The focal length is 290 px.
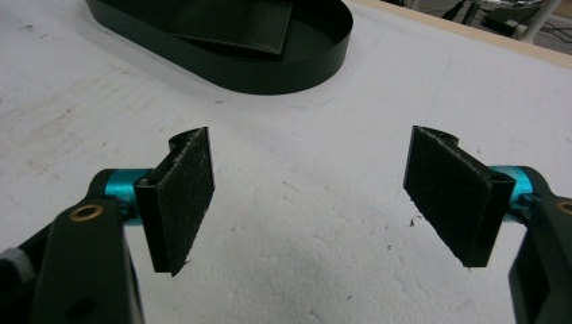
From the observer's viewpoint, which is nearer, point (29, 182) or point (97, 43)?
point (29, 182)

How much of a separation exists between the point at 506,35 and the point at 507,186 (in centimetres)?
209.7

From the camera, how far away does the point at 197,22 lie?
273 millimetres

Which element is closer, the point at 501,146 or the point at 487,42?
the point at 501,146

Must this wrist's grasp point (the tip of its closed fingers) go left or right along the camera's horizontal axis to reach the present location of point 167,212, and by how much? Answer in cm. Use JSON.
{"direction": "left", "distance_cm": 4.0}

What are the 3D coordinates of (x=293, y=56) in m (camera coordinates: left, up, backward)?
(-0.007, 0.098, -0.272)

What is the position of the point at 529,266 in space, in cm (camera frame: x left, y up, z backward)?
(-5.7, -2.5, -6.8)

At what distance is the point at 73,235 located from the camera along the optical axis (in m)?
0.061

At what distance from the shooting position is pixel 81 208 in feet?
0.228

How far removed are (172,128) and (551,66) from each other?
354 mm

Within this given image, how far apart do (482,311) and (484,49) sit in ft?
0.875

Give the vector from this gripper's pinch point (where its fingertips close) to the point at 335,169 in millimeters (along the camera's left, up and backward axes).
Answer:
(-24, 1, -82)

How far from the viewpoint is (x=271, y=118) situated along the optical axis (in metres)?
0.221

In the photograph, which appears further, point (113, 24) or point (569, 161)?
point (113, 24)

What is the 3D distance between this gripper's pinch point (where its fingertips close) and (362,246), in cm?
7.2

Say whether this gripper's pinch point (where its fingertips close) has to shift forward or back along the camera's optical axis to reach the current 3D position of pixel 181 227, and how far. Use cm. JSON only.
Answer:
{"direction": "back", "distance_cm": 2.8}

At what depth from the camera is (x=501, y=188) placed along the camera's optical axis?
0.239 ft

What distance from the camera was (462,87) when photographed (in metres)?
0.257

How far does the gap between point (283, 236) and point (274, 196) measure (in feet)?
0.088

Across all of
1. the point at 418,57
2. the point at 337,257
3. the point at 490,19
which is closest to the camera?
the point at 337,257

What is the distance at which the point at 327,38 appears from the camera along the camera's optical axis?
29.3cm

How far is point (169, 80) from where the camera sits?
24.3 cm

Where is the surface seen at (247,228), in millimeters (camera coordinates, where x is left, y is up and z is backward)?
(21, -38, -165)

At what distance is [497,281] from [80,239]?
0.186 metres

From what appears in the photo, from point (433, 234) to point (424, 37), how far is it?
23.1cm

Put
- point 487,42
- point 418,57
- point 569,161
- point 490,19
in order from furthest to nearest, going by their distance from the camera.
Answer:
point 490,19 → point 487,42 → point 418,57 → point 569,161

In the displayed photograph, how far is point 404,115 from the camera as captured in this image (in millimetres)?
230
